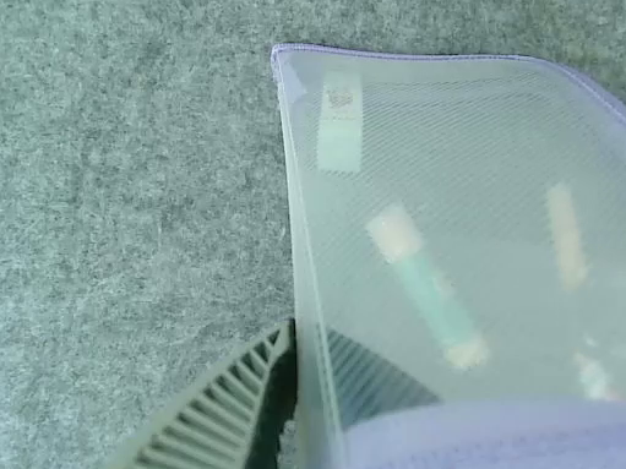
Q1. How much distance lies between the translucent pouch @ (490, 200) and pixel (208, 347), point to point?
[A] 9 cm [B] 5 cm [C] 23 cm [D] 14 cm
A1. [D] 14 cm

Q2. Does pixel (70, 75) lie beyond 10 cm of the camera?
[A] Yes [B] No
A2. [A] Yes

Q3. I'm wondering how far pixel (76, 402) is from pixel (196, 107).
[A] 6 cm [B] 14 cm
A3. [B] 14 cm

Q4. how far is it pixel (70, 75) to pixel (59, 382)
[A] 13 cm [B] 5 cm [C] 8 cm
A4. [A] 13 cm

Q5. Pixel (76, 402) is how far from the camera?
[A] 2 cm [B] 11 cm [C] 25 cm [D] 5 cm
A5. [C] 25 cm

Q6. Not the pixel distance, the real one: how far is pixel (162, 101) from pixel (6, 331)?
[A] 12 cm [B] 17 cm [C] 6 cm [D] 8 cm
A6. [A] 12 cm

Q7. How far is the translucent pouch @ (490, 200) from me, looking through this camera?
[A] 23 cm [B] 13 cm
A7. [A] 23 cm

